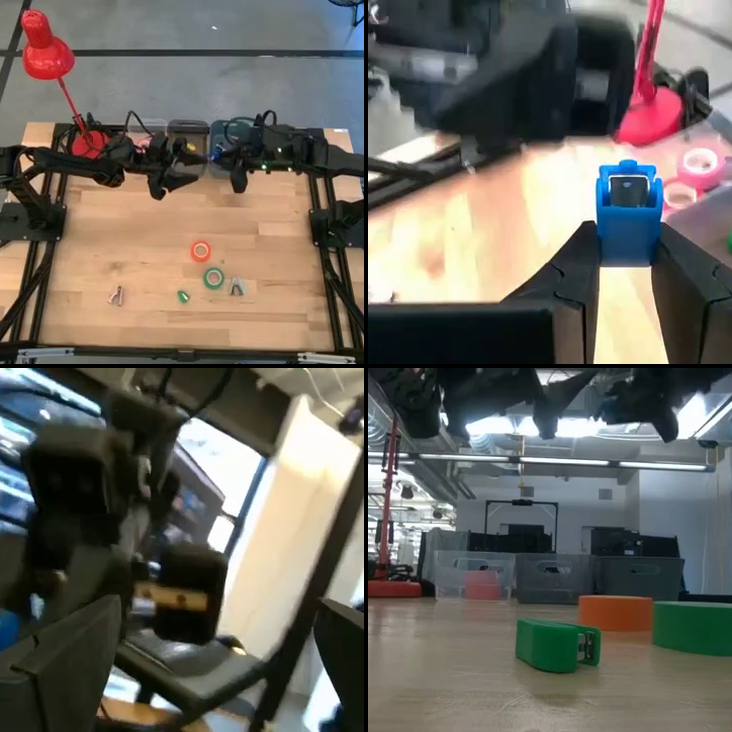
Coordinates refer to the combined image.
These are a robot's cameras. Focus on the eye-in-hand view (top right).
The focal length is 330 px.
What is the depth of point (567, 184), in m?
0.543
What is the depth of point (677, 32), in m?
2.777
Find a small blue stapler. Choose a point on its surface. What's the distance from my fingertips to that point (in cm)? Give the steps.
Where the fingertips would meet: at (626, 236), depth ~ 10.9 cm
Small blue stapler: at (628, 205), depth ~ 9.3 cm
Ahead = object depth - fingertip depth = 9.3 - 10.9 = -1.6 cm
Right of the fingertips ~ -0.1 cm
Down from the fingertips ~ -1.1 cm
Distance = sqrt(ahead**2 + right**2 + down**2) = sqrt((-1.6)**2 + (-0.1)**2 + (-1.1)**2) = 1.9 cm
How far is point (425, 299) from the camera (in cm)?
45.3
